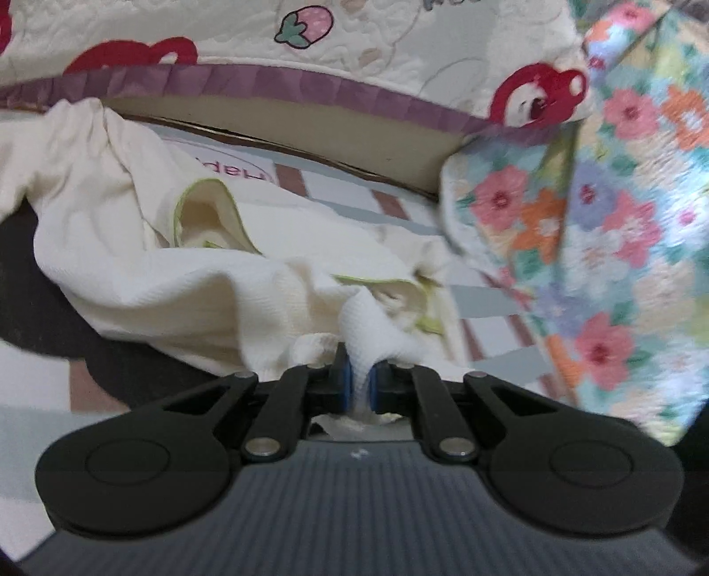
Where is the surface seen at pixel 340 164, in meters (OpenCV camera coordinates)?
(-0.028, -0.187, 0.499)

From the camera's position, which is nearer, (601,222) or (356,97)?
(356,97)

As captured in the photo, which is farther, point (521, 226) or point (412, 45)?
point (521, 226)

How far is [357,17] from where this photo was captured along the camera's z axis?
31.9 cm

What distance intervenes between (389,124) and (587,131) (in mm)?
443

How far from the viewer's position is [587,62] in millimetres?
414

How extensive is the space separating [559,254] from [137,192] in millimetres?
759

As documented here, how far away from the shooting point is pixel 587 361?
54.4 cm

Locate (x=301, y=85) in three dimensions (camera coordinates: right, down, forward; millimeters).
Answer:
(-76, -260, 377)

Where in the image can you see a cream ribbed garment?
[185,275]

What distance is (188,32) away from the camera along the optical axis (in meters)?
0.262

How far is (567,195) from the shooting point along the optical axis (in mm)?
614

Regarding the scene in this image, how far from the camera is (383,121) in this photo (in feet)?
1.521

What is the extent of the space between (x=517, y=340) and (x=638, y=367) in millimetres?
340

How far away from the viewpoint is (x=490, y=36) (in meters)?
0.375

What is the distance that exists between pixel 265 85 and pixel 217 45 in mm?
88

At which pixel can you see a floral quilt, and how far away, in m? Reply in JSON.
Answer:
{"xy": [598, 248], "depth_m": 0.601}

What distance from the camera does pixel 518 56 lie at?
16.01 inches

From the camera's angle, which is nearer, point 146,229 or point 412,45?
point 146,229
